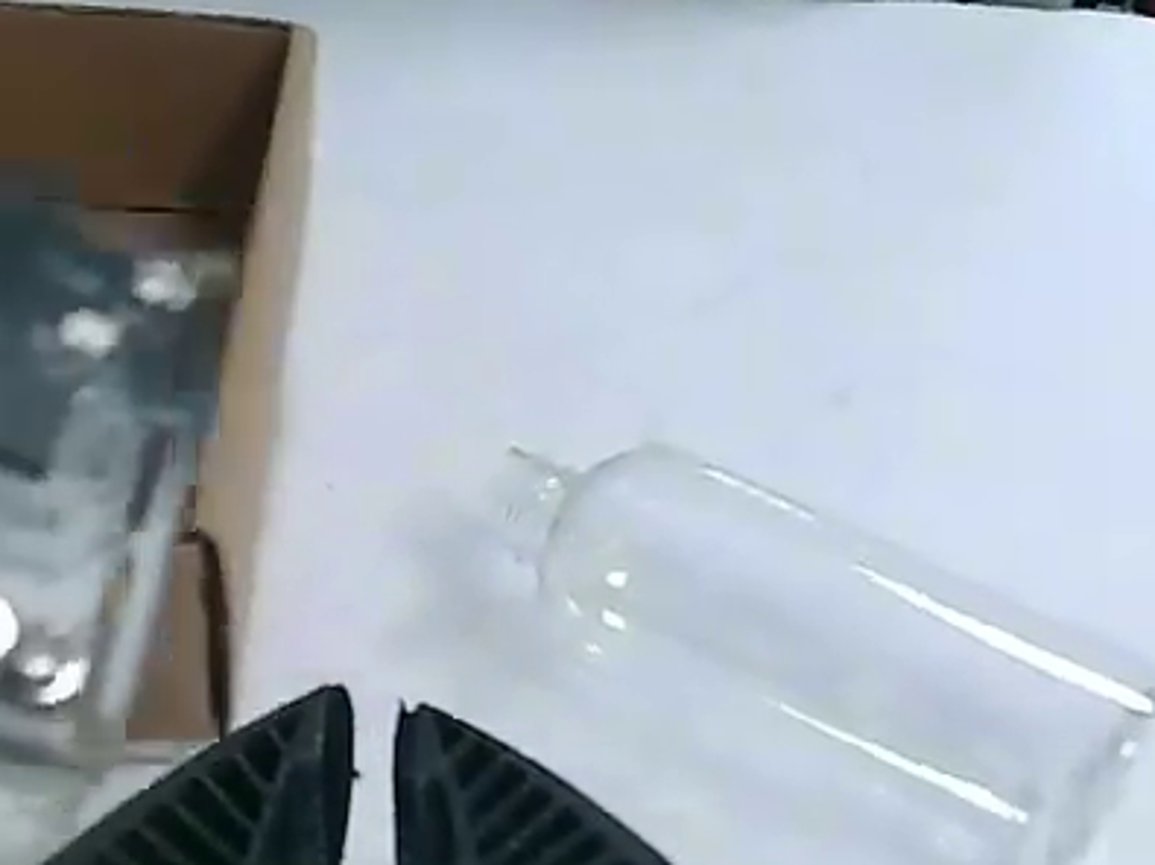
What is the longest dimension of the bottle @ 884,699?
5.6 inches
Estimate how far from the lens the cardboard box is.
14.2 inches
